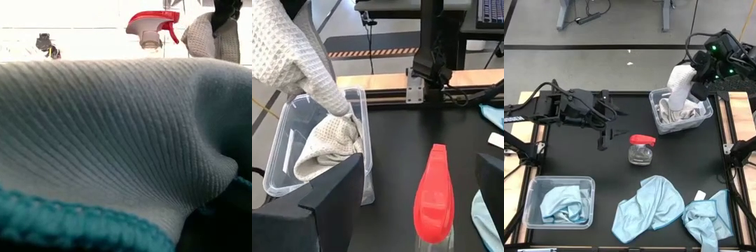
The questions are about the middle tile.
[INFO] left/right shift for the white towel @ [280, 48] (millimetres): left: 147
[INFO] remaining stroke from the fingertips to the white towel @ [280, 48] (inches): 6.9
